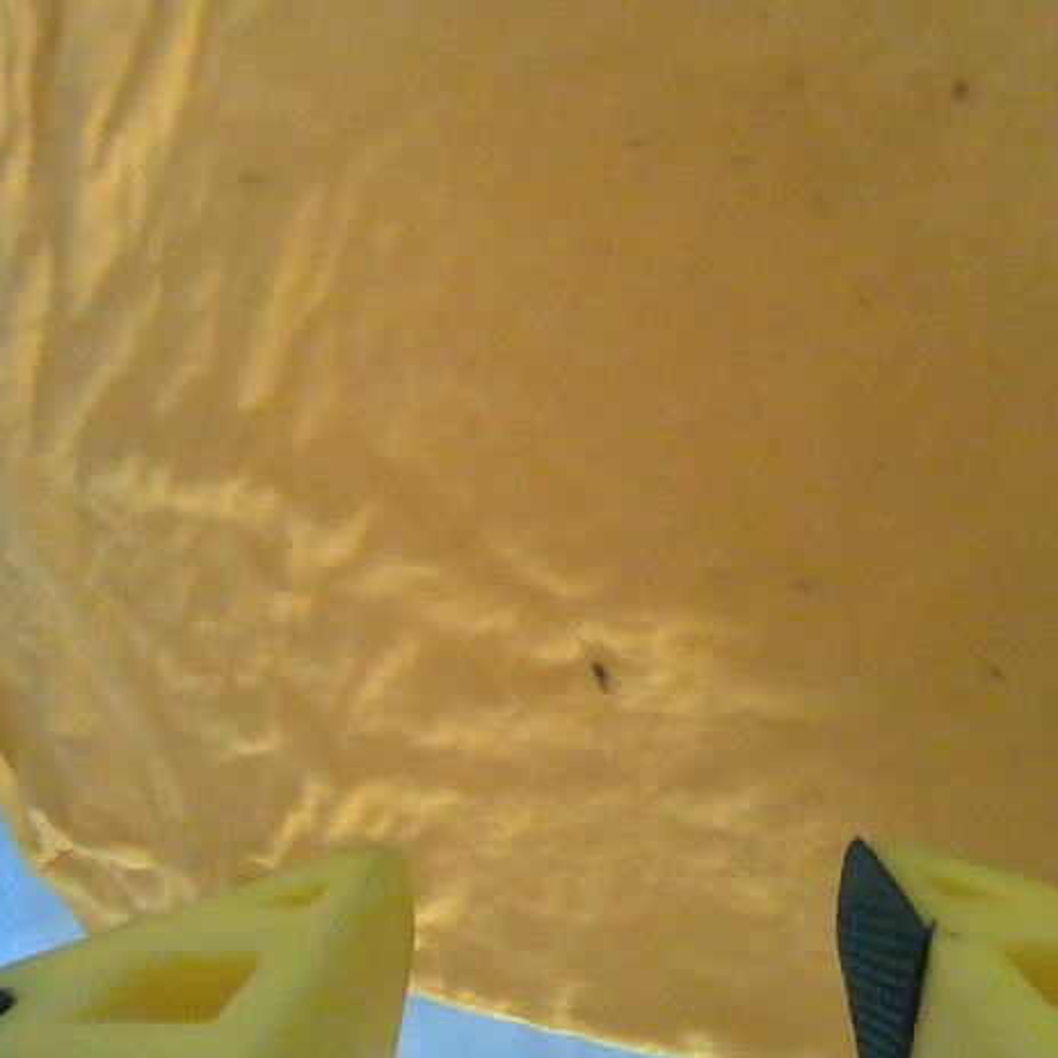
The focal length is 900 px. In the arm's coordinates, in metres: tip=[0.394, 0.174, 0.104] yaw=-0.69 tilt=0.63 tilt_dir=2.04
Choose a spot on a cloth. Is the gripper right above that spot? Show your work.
Cloth: at (613, 458)
Going straight down, the gripper lands at: (895, 649)
Gap right in the picture ≈ -0.063 m
Gap up in the picture ≈ 0.032 m
Picture right, in the arm's axes = (cos(yaw), sin(yaw)) = (cos(-0.69), sin(-0.69)) = (0.771, -0.637)
Picture up, in the arm's axes = (-sin(yaw), cos(yaw)) = (0.637, 0.771)
Move = gap right × picture right + gap up × picture up = -0.063 × (0.771, -0.637) + 0.032 × (0.637, 0.771) = (-0.028, 0.065) m
New position = tip + move = (0.394, 0.174) + (-0.028, 0.065) = (0.366, 0.239) m
Length of the move = √((-0.028)² + 0.065²) = 0.071 m
Lined up (within 0.02 m)? 0.071 ≥ 0.02, so no
